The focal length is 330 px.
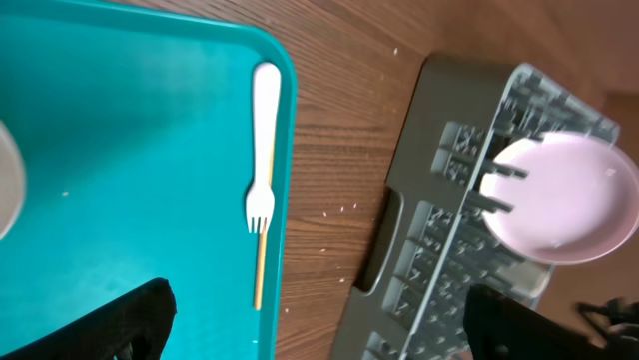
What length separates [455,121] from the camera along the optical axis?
1.150 ft

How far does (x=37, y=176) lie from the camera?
207mm

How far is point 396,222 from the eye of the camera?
0.40m

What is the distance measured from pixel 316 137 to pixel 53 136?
208 mm

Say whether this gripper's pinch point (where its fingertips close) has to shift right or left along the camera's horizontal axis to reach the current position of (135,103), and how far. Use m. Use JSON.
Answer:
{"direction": "left", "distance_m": 0.129}

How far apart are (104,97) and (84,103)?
12 millimetres

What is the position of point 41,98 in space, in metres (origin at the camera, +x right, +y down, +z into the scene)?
(-0.170, -0.050, 0.196)

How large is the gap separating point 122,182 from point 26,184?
0.174ft

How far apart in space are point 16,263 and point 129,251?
6.6 cm

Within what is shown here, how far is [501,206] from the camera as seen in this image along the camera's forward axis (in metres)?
0.45

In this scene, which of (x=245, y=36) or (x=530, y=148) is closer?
(x=245, y=36)

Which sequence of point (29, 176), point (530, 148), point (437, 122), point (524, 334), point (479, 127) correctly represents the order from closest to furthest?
point (524, 334), point (29, 176), point (479, 127), point (437, 122), point (530, 148)

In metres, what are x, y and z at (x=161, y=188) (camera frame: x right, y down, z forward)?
(-0.126, 0.006, 0.255)

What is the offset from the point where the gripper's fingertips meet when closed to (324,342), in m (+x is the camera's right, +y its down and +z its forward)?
(0.007, 0.199, 0.370)

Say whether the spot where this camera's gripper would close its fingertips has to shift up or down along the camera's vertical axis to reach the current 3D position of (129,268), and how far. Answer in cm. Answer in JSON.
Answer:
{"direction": "down", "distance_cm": 3.8}

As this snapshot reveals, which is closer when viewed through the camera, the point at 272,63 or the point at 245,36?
the point at 245,36

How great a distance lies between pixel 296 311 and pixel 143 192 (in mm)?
244

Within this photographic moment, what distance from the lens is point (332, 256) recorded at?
410 millimetres

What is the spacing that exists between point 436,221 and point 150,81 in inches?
12.43

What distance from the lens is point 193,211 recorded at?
0.910ft

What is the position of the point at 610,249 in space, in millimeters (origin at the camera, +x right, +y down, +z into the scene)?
(367, 87, 407)

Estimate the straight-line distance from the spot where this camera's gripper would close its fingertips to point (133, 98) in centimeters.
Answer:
20.3

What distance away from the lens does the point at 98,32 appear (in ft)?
0.66

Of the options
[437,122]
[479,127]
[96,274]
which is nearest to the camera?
[96,274]

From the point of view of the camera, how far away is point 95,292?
0.830ft

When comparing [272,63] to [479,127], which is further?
[479,127]

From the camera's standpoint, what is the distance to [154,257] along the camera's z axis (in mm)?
271
